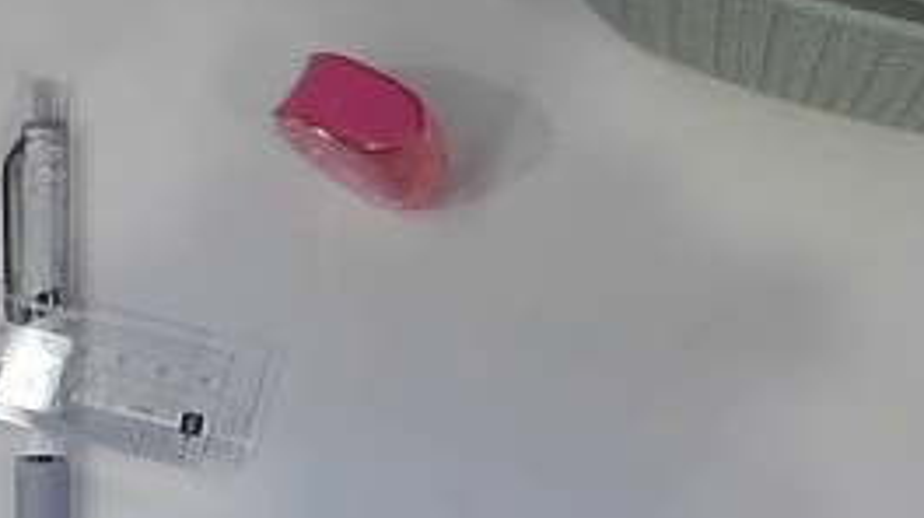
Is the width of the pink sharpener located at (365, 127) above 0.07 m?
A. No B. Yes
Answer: A
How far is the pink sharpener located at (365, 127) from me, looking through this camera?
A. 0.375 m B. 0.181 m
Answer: A
